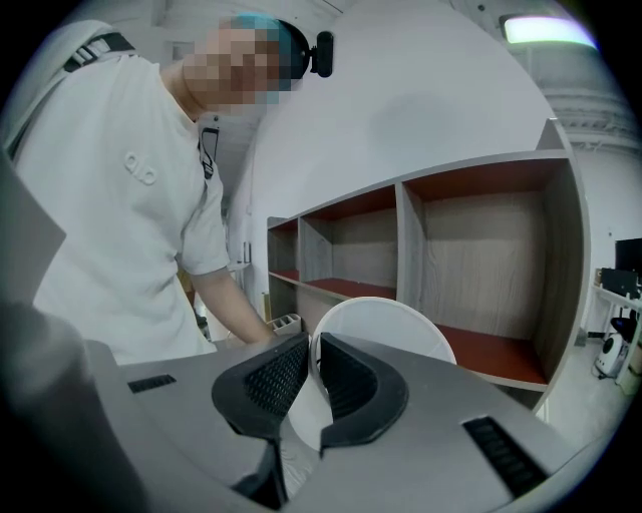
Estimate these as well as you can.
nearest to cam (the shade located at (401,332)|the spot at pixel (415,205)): the shade located at (401,332)
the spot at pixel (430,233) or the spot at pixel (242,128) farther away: the spot at pixel (242,128)
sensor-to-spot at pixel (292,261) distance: 80cm
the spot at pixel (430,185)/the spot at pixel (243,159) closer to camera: the spot at pixel (430,185)
